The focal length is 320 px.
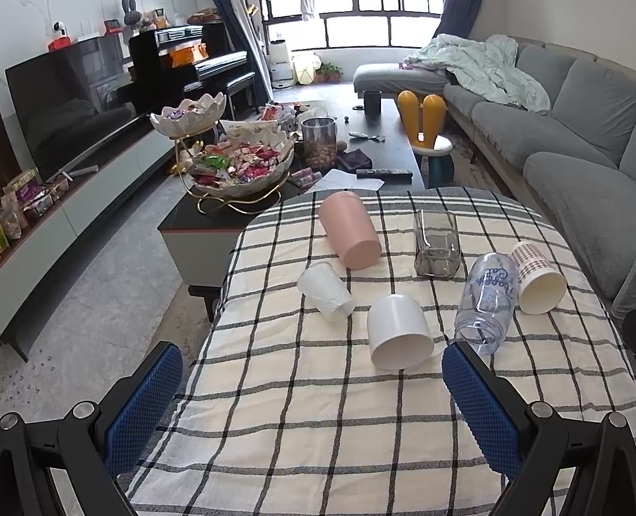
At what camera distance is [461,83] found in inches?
70.09

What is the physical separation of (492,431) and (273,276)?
40.2 centimetres

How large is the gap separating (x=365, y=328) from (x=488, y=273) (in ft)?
0.533

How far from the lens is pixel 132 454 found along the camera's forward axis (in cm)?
6.2

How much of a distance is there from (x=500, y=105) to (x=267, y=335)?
1795 mm

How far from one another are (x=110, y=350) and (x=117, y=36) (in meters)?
2.110

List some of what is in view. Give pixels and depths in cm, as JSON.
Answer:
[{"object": "checked cloth", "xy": [316, 445], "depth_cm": 26.9}]

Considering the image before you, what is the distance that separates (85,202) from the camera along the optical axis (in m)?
1.252

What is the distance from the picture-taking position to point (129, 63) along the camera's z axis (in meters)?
1.716

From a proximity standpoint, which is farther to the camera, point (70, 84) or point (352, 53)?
point (352, 53)

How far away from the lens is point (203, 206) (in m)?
0.800

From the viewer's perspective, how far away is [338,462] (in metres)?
0.253

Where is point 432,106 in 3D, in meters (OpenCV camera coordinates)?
(0.499, -0.652, 1.183)

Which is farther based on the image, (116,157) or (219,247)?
(116,157)

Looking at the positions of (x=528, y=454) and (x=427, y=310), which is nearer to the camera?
(x=528, y=454)

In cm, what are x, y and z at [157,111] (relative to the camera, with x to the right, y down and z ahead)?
(-125.4, -115.4, 205.0)

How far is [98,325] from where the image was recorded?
3.375 feet

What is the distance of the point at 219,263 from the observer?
79.4 centimetres
